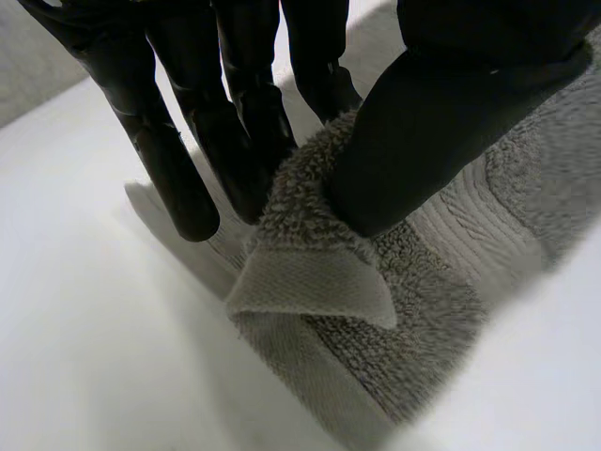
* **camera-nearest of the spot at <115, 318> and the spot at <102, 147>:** The spot at <115, 318>.
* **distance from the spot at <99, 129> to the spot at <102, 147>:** 4.7 cm.
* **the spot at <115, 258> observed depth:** 31.8 cm.
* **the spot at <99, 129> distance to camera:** 46.0 cm.
